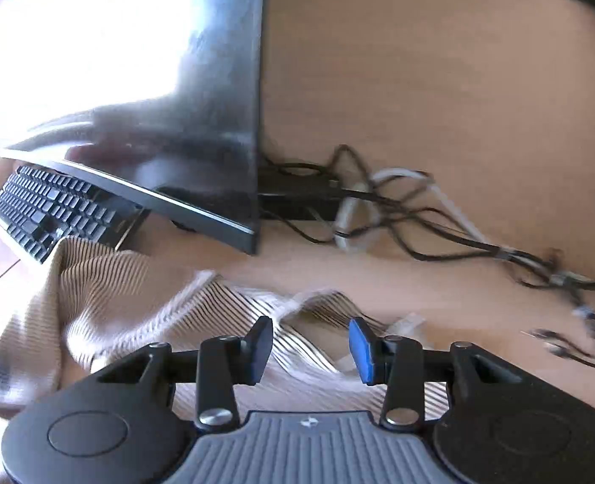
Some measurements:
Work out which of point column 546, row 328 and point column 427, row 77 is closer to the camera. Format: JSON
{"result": "point column 546, row 328"}
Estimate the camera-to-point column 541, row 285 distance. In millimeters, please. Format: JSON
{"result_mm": 261}
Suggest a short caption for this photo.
Robot gripper over a cluttered desk
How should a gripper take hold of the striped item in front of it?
Pinch a raised fold gently
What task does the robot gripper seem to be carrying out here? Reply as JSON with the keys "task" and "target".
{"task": "picking up or arranging fabric", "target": "striped cloth"}
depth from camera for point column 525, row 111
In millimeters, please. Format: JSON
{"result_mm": 228}
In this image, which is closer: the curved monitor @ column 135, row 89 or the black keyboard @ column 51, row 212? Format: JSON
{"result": "curved monitor"}
